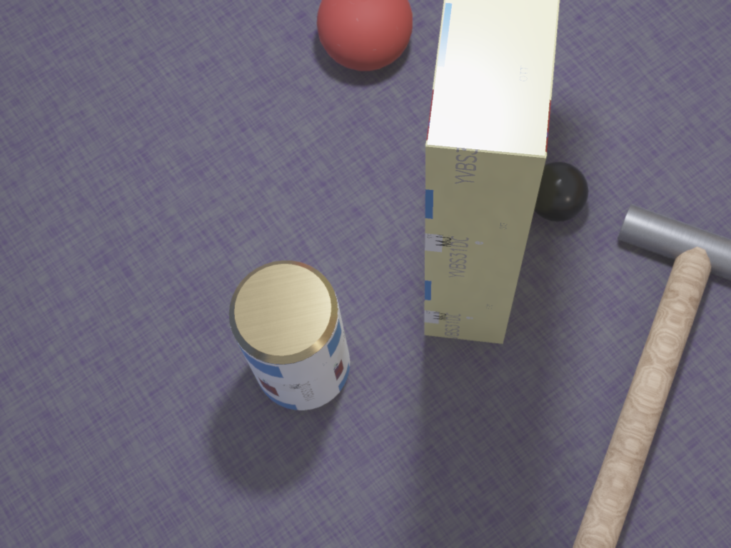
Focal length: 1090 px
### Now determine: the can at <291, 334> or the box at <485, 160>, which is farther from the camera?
The can

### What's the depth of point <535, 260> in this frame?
Roughly 30.9 inches

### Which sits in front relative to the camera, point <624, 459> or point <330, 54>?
Point <624, 459>

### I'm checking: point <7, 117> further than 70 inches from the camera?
No

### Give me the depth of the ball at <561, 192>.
Roughly 29.9 inches

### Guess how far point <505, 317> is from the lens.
Roughly 27.9 inches

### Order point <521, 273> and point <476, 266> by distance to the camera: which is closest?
Point <476, 266>

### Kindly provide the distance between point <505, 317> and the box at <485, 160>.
Roughly 8.7 inches

